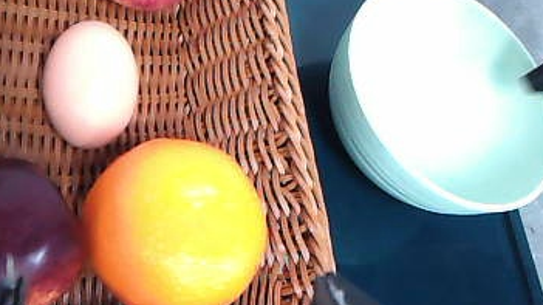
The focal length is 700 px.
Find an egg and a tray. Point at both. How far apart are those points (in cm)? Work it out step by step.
Egg: at (88, 73), depth ≈ 30.9 cm
Tray: at (457, 276), depth ≈ 40.9 cm
Difference in the image plane ≈ 22.9 cm
Depth difference = 40.9 − 30.9 = 10.0 cm
Total distance = √(difference in the image plane² + depth difference²) = √(22.9² + 10.0²) = 25.0 cm
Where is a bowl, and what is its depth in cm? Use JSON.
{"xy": [440, 116], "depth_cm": 43.9}
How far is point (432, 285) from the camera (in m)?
0.400
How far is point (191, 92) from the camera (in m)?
0.371
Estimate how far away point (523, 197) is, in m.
0.374
